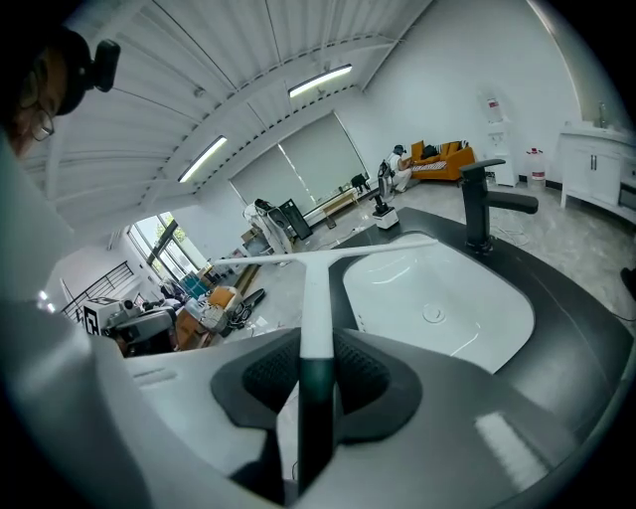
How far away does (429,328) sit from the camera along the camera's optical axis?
31.8 cm

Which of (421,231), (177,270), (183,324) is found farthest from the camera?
(177,270)

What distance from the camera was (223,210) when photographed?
4.042 metres

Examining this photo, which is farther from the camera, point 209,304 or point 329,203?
point 329,203

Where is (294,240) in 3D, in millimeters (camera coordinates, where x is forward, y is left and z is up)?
(4269, 621, 412)

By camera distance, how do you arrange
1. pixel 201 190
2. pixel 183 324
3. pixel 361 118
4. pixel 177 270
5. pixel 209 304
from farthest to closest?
1. pixel 177 270
2. pixel 201 190
3. pixel 361 118
4. pixel 209 304
5. pixel 183 324

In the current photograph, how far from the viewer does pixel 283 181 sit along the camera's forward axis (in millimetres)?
3984

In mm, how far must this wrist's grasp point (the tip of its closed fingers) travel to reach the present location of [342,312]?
271

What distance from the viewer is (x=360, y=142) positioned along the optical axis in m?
3.485

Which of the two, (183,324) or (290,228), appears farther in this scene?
(290,228)

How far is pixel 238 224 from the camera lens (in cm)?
424.8

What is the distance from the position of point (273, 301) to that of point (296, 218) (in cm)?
228.8

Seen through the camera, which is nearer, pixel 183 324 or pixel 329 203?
pixel 183 324

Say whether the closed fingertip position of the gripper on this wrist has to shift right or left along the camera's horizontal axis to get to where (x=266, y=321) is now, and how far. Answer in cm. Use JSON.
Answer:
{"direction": "left", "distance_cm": 65.6}

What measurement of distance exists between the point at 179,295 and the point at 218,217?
3.800m

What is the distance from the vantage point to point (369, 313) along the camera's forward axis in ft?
1.241

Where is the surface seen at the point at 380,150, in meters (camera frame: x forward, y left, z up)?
(3.529, -1.794, 2.917)

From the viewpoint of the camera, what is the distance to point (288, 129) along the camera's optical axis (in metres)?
3.330

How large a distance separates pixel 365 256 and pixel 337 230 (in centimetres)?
280.1

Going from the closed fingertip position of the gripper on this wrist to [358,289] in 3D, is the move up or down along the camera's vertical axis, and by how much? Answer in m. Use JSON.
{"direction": "down", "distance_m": 0.054}

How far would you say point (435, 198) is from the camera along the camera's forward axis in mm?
2003

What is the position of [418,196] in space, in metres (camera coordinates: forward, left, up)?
(2.394, -1.931, 1.093)

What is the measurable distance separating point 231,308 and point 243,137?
12.544 feet

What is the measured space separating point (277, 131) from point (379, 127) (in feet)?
9.137

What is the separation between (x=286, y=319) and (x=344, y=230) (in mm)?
2070

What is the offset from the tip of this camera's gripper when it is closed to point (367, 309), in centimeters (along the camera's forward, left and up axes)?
(28.0, -14.7, -9.9)

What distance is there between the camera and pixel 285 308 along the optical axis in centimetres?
190.1
